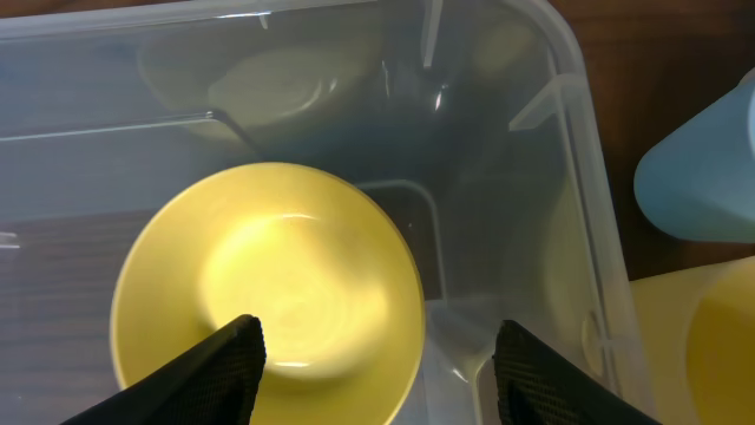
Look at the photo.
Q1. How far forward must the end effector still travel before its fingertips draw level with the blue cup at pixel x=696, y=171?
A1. 85 mm more.

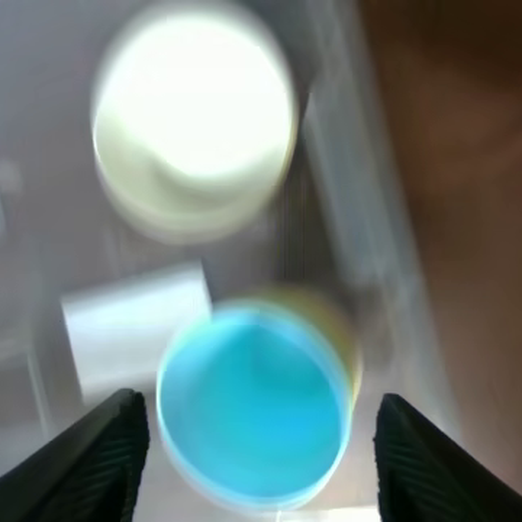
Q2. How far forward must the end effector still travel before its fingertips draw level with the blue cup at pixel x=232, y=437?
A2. 92 mm more.

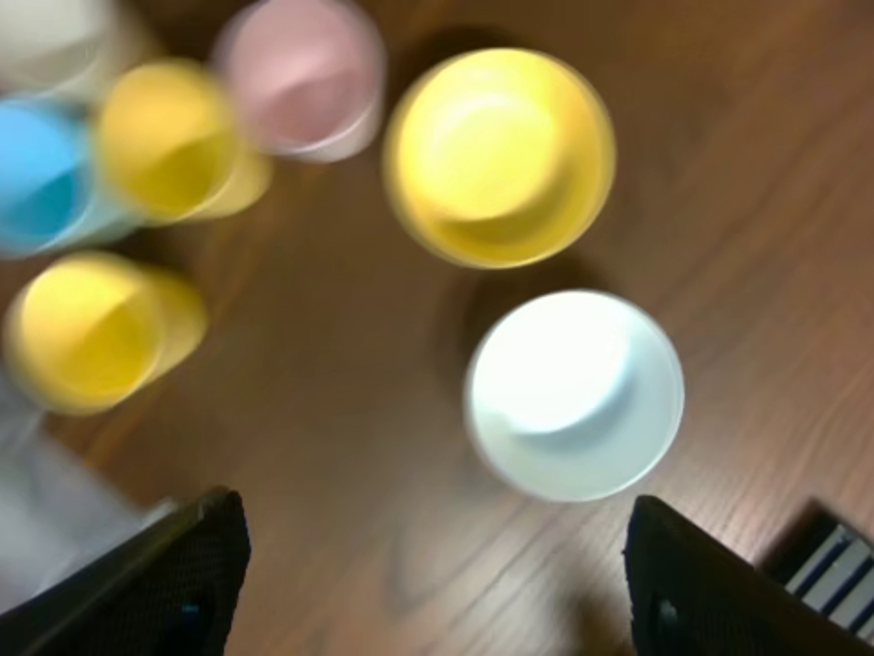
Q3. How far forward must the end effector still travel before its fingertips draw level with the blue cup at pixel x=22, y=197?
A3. 258 mm more.

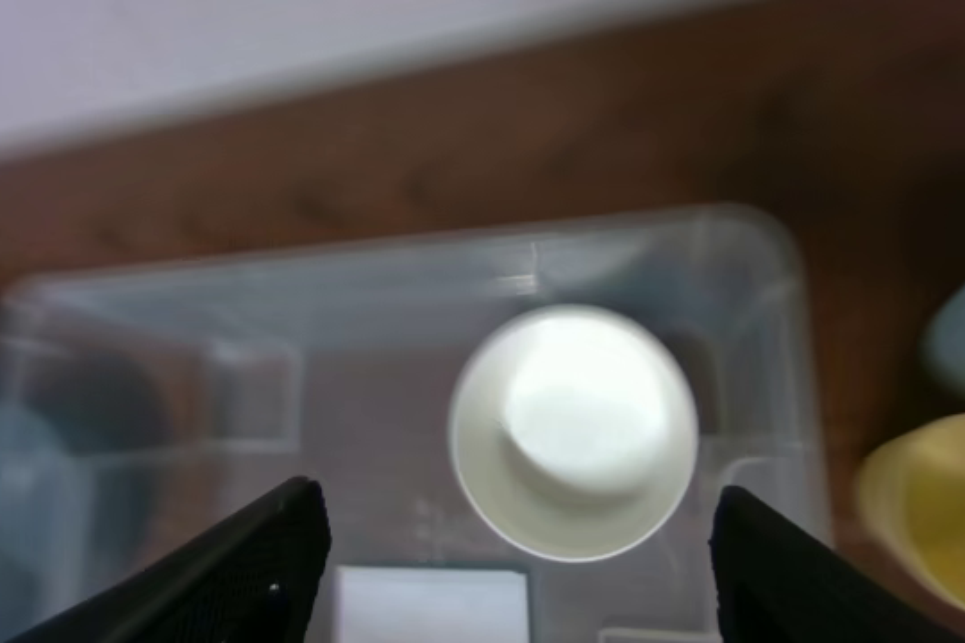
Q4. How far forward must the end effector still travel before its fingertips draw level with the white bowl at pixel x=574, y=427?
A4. 195 mm more.

